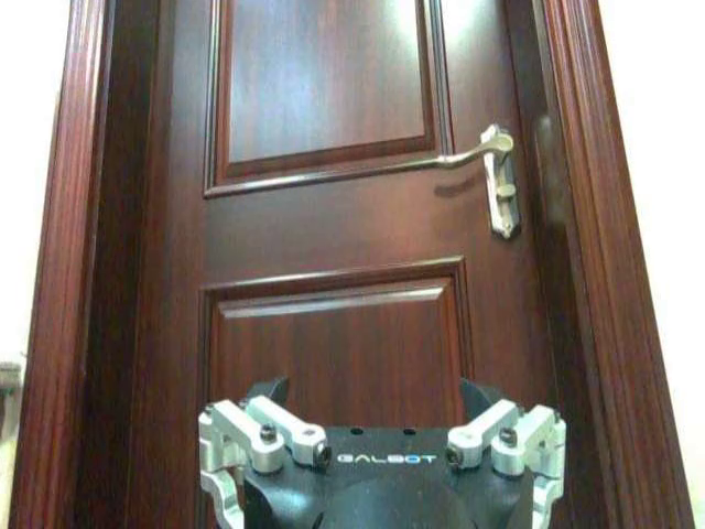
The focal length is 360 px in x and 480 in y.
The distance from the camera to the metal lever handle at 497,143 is 54.7 cm.
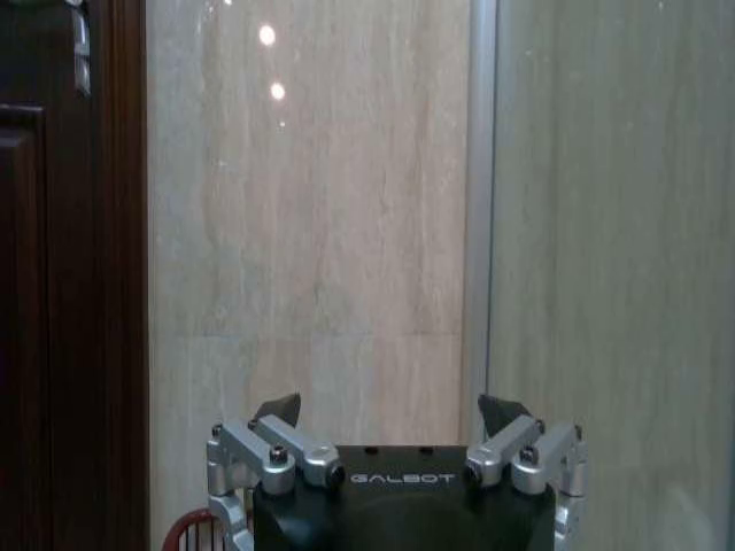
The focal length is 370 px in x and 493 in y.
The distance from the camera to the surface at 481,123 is 59.3 cm.
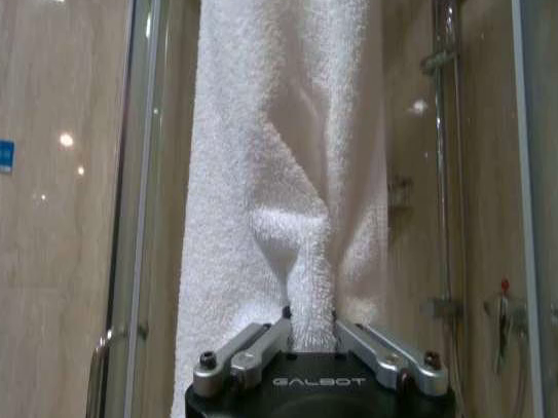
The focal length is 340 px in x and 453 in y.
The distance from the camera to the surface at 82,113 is 89.5 cm.
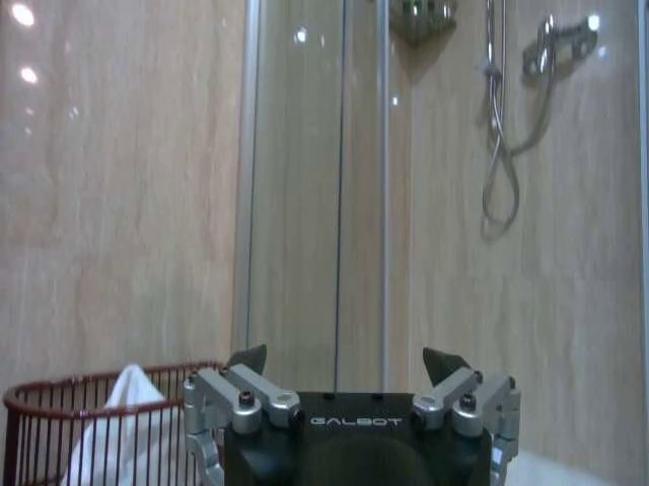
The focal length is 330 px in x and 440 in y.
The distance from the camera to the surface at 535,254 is 111.0 cm.
